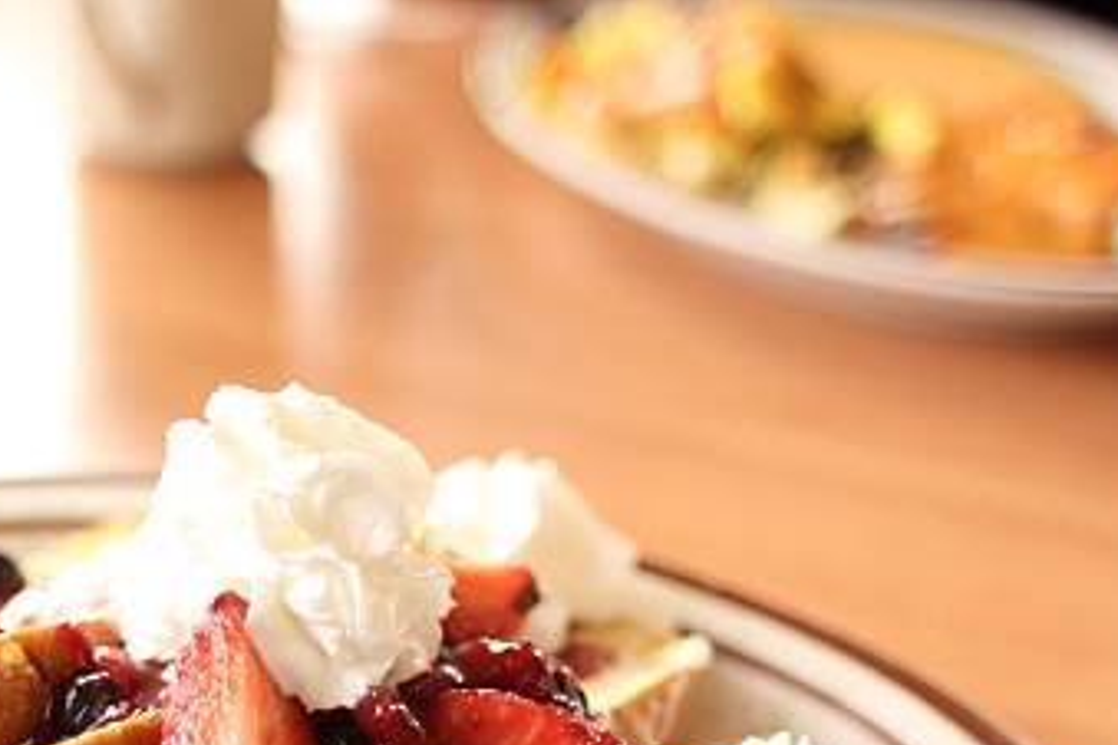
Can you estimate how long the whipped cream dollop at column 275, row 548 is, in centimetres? 6.8 centimetres
